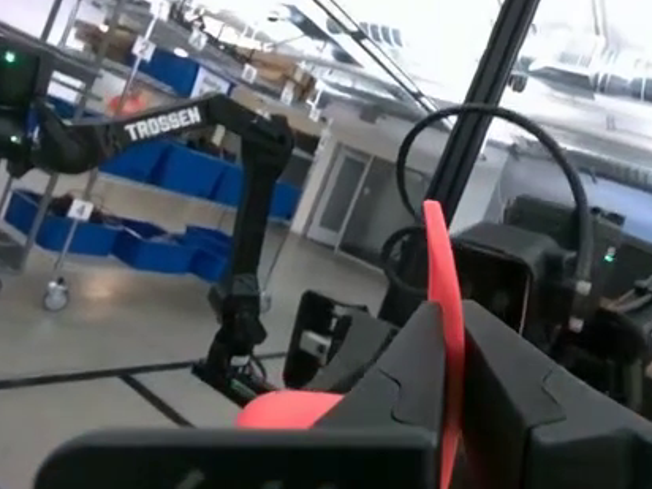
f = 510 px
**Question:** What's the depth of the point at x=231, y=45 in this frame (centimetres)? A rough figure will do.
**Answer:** About 531 centimetres from the camera.

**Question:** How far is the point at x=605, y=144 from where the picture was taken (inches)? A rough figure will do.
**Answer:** Approximately 192 inches.

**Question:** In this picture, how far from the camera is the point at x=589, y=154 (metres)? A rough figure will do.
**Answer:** Looks like 4.96 metres.

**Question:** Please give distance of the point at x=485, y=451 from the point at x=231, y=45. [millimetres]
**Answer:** It's about 5709 millimetres.

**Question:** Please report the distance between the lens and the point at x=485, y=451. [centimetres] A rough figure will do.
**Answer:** I'd say 7 centimetres.

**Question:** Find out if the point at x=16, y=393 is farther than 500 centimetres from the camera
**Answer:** No

